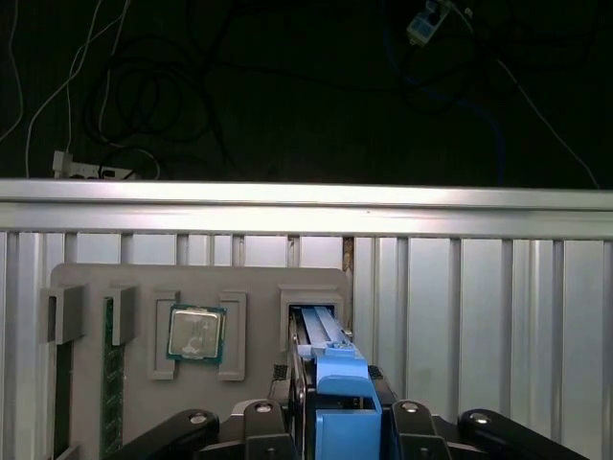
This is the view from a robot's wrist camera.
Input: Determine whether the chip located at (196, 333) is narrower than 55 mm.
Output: yes
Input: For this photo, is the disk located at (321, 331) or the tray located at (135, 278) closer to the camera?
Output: the disk
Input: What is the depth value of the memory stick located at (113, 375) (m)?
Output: ~0.243 m
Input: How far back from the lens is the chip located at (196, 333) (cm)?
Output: ~24.9 cm
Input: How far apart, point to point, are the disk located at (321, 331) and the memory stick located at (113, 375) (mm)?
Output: ~153 mm
